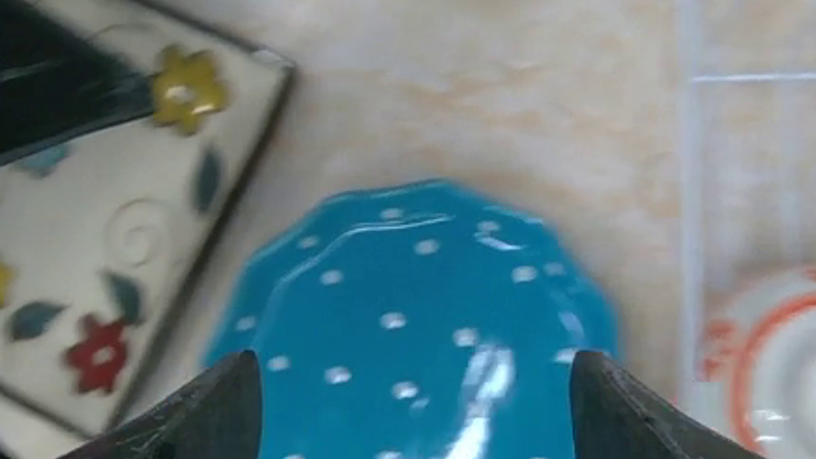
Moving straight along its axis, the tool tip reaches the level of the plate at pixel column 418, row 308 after 148 mm.
